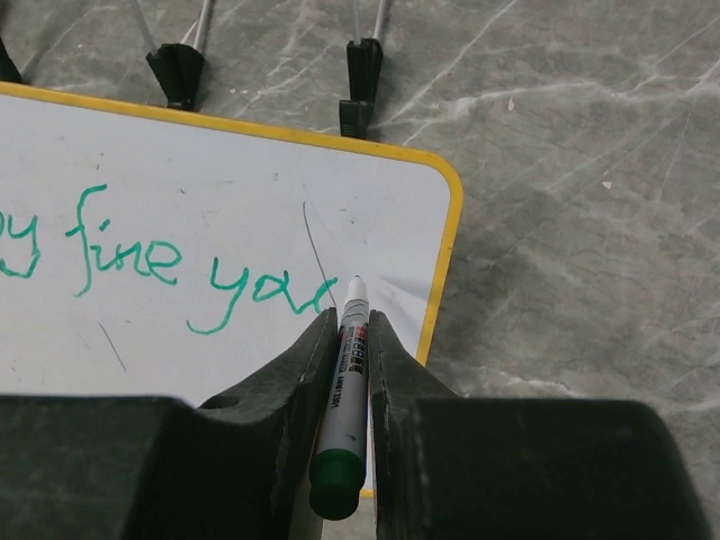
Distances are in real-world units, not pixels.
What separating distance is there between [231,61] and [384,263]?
23.5cm

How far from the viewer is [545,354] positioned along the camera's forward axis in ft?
0.846

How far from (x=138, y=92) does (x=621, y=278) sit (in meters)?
0.388

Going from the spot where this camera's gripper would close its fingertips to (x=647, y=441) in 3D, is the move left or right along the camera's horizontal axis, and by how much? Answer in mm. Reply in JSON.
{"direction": "right", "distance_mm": 26}

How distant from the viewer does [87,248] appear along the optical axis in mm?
240

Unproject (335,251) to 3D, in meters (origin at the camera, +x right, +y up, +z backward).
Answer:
(-0.016, 0.008, -0.218)

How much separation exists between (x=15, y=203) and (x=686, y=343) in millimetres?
373

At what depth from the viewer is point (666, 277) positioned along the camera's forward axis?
24.4cm

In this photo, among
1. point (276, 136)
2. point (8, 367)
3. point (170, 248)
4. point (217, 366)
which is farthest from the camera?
point (8, 367)

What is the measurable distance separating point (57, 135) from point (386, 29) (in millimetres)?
216

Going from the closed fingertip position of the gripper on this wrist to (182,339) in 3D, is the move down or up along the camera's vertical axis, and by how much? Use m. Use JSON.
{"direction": "down", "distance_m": 0.023}

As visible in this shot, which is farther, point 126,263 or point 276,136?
point 126,263

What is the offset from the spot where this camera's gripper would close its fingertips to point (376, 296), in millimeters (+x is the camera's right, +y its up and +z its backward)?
(9, 4, -70)

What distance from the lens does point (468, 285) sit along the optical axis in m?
0.274

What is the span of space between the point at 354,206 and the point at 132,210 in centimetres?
11.8

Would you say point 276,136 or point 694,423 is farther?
point 694,423

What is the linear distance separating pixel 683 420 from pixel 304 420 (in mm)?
245

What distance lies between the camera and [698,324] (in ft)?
0.780

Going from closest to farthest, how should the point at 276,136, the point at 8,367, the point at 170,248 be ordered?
the point at 276,136 → the point at 170,248 → the point at 8,367

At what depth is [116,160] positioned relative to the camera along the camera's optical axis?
21.9 cm

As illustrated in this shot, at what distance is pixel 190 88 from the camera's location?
34.1cm

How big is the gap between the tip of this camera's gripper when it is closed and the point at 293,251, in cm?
8.5

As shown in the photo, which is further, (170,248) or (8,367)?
(8,367)

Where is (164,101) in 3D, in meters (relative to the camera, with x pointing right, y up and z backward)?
(-0.166, 0.135, -0.357)

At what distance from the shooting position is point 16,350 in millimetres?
275

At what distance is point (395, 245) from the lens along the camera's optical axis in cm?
21.2

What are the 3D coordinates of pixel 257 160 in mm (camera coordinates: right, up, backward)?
(-53, 51, -211)
